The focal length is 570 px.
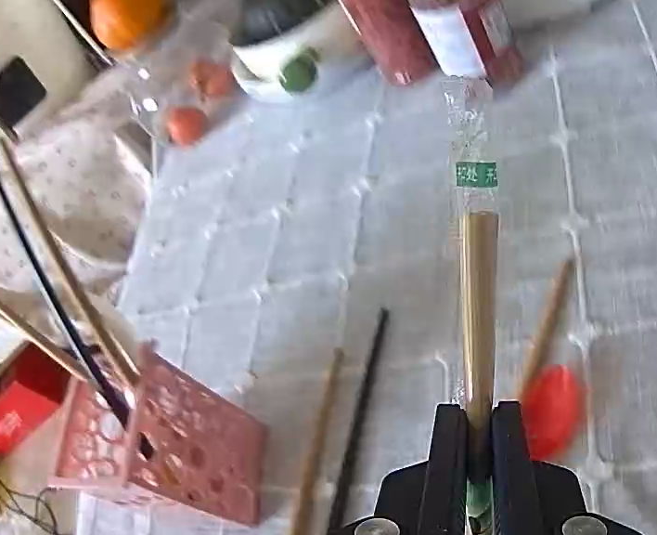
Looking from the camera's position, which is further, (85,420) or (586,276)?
(85,420)

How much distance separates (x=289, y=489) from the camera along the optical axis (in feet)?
1.007

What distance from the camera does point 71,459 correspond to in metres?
0.286

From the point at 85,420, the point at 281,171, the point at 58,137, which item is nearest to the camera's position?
the point at 85,420

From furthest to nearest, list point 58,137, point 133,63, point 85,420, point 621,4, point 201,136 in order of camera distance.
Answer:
1. point 58,137
2. point 201,136
3. point 133,63
4. point 621,4
5. point 85,420

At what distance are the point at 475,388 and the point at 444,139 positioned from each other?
0.993ft

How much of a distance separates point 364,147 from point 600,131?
179 mm

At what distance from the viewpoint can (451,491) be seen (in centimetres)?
8.6

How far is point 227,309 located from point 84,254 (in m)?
0.424

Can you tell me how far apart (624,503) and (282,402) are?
0.678 ft

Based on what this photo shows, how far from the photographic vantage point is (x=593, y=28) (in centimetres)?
36.8

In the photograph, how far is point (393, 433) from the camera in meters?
0.289

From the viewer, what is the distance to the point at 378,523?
0.080 m

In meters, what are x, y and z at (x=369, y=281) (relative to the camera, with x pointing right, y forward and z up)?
(0.026, 0.354, -0.009)

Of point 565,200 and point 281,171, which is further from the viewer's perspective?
point 281,171

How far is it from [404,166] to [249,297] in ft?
0.469

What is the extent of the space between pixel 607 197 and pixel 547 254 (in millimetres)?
49

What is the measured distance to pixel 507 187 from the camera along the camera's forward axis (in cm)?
33.4

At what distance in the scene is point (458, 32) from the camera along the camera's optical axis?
1.128ft

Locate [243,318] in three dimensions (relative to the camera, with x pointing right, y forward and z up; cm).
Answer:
(-6.1, 40.1, -3.5)

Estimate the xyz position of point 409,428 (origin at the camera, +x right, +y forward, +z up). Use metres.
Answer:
(0.040, 0.285, -0.083)

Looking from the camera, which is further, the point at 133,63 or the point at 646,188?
the point at 133,63

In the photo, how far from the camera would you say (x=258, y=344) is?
0.380 metres
